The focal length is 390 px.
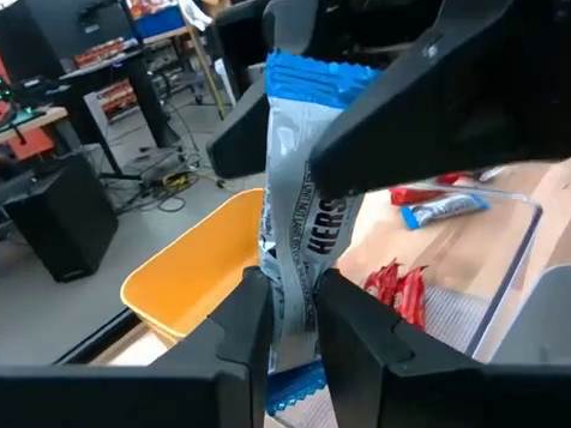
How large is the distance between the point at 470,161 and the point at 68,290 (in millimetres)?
2466

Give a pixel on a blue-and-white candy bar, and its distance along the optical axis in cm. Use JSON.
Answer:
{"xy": [292, 202], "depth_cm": 9.5}

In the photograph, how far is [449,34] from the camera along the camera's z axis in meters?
0.096

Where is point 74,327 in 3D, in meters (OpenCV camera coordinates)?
(-1.046, 0.566, 1.842)

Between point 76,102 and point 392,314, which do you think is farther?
point 76,102

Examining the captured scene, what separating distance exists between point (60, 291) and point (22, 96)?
1543mm

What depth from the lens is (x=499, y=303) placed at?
32.7cm

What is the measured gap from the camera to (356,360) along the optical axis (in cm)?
7.1

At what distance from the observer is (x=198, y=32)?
3.653 m

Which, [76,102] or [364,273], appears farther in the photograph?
[76,102]

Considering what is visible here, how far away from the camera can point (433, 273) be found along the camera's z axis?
0.390 meters

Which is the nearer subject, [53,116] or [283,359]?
[283,359]

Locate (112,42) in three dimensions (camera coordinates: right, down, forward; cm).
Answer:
(-145.1, -143.5, 314.0)

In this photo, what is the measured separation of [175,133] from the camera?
3.841 meters

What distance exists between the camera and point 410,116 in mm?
92

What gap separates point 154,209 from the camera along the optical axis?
111.88 inches

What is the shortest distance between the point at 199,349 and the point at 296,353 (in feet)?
0.162

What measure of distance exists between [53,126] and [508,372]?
3.297 m
